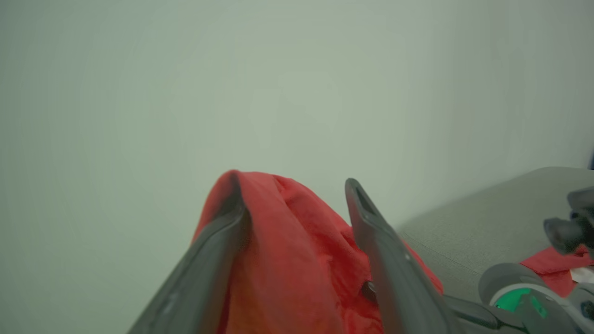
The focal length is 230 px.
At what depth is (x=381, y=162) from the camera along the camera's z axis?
2.158 ft

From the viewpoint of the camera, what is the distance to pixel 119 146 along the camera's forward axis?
0.408m

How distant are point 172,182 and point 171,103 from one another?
6.19 inches

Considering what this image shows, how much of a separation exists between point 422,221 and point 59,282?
0.895m

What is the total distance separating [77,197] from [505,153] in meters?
1.352

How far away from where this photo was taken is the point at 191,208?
0.487 metres

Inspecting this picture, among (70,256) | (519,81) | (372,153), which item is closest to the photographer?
(70,256)

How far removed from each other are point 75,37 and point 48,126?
0.156 metres

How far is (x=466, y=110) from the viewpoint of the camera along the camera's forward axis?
0.734 m

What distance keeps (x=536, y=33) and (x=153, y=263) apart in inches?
57.54

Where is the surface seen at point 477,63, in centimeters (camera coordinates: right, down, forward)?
(58.2, -37.0, 70.3)

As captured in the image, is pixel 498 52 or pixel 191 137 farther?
pixel 498 52

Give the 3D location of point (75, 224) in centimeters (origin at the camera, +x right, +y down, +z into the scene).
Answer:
(-42.3, 8.9, 40.9)

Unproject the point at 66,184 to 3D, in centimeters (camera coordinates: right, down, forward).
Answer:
(-42.1, 1.2, 38.9)

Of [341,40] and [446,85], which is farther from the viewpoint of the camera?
[446,85]

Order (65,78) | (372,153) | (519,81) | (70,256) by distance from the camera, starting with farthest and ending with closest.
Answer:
(519,81) > (372,153) > (70,256) > (65,78)

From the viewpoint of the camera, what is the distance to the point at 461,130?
0.749m

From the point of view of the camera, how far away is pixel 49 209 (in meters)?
0.386

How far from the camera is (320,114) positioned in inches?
21.63

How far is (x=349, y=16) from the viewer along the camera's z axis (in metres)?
0.509

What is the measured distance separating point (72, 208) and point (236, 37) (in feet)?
1.483

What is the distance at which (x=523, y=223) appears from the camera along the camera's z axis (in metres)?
0.551

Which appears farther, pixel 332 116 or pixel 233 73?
pixel 332 116
